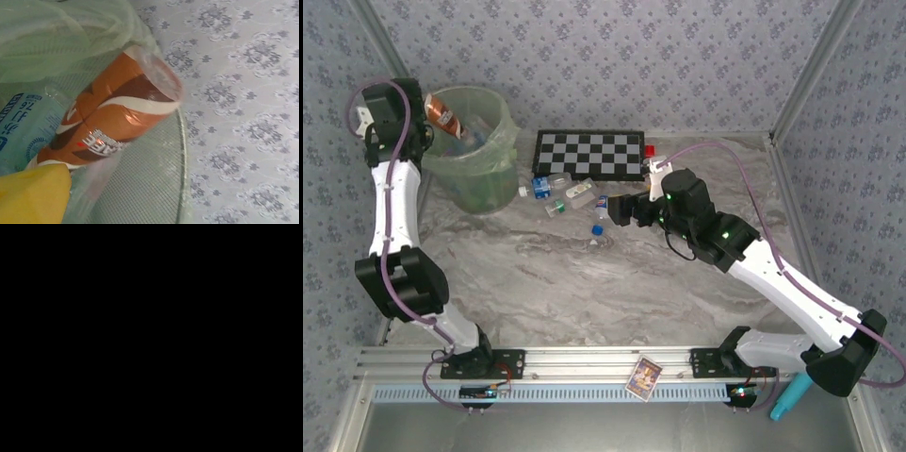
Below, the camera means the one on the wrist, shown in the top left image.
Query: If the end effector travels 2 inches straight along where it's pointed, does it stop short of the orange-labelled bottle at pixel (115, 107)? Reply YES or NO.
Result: YES.
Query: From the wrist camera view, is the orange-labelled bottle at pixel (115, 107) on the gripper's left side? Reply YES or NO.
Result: YES.
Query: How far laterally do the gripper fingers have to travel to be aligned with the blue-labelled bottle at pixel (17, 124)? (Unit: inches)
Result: Close to 6.8 inches left.
